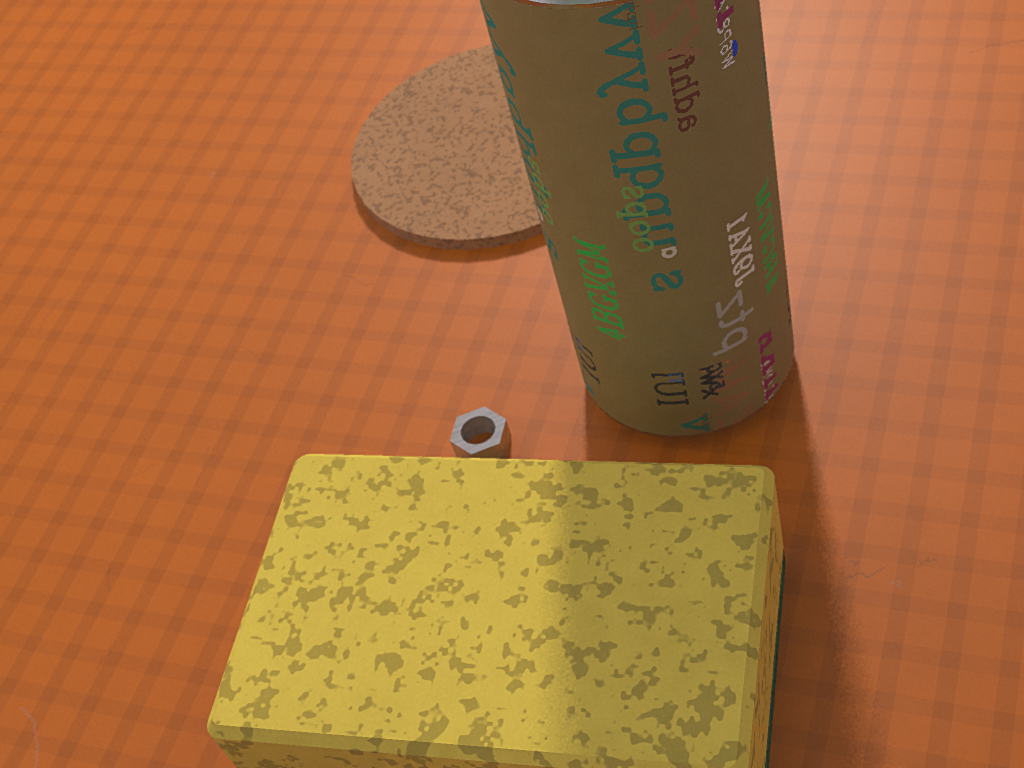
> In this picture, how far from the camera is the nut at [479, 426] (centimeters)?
36.8
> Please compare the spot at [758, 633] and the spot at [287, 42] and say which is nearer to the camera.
spot at [758, 633]
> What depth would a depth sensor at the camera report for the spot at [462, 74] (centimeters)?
45.8
